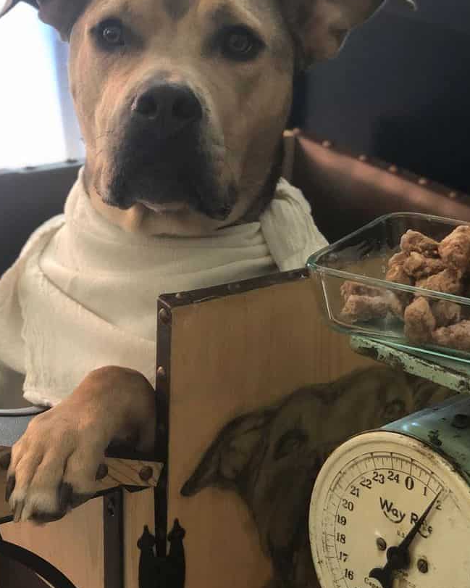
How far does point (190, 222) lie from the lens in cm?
121

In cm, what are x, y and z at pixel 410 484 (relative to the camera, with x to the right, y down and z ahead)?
(13, 15, 88)

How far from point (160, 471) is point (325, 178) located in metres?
0.62

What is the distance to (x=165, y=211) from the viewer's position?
3.91 ft

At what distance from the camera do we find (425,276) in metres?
0.87

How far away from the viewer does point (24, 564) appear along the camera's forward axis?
1.11 m

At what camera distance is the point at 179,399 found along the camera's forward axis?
100 centimetres

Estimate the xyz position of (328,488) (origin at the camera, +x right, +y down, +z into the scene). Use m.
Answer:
(0.08, 0.16, 0.93)

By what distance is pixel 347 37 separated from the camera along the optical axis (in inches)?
61.8

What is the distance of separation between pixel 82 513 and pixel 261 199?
1.32ft

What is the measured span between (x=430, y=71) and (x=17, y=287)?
593 millimetres

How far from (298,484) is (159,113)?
0.39 metres

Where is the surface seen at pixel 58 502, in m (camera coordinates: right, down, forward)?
(-0.15, 0.17, 0.94)

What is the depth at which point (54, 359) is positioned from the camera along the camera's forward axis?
47.4 inches

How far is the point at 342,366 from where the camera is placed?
113cm

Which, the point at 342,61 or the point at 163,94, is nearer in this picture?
the point at 163,94

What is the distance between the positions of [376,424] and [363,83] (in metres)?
0.59

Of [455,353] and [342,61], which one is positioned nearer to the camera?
[455,353]

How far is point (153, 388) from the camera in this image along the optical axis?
107 centimetres

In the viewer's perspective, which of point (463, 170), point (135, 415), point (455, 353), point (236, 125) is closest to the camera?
point (455, 353)

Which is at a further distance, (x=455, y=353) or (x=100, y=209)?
(x=100, y=209)

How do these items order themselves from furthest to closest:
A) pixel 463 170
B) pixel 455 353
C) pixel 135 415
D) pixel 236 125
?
1. pixel 463 170
2. pixel 236 125
3. pixel 135 415
4. pixel 455 353

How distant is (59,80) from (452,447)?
6.90 ft
